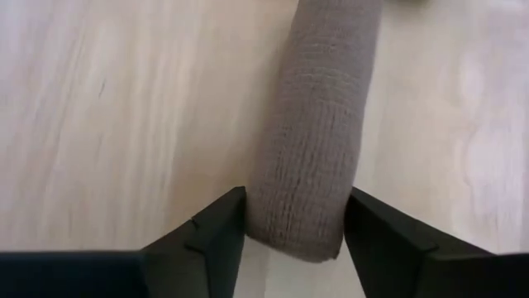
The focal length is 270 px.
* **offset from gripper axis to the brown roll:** right: 5 mm / up: 30 mm
